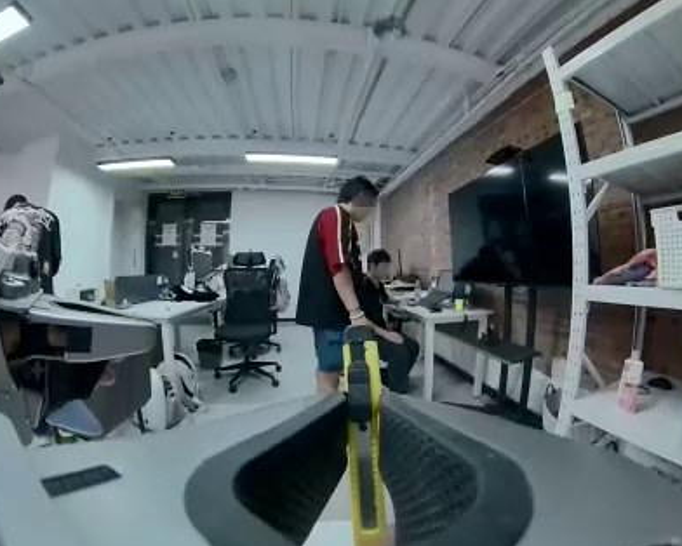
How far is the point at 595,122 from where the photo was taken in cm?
99.3

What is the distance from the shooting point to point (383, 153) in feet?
12.11

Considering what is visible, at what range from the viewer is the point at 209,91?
2346mm

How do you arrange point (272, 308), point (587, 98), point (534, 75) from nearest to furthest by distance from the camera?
point (587, 98) < point (534, 75) < point (272, 308)

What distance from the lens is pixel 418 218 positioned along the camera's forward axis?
3560 mm

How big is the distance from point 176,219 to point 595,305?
6.45 meters

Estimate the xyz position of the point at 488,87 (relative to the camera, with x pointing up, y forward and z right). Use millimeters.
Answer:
(1627, 1797, 1238)

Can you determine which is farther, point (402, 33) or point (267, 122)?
point (267, 122)

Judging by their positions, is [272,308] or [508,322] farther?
[272,308]

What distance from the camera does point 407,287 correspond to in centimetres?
326.8

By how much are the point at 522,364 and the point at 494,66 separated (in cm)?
251.4

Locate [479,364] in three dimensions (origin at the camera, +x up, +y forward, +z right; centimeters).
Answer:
(-79.2, 200.6, 117.3)

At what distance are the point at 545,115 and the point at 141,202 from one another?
6560mm

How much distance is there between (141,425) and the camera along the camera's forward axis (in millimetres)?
1116

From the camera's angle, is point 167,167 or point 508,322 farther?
point 167,167

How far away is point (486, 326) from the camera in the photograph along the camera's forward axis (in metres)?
1.96

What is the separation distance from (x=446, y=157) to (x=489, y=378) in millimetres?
2417

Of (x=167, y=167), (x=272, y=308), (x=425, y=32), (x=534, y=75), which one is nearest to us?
(x=534, y=75)

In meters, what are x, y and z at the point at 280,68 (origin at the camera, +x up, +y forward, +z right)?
(1.887, 2.085, -0.596)

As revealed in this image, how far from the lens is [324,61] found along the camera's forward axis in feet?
6.56

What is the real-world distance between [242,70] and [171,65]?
0.69m

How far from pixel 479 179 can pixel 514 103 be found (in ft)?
2.92

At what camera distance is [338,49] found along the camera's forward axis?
5.359ft
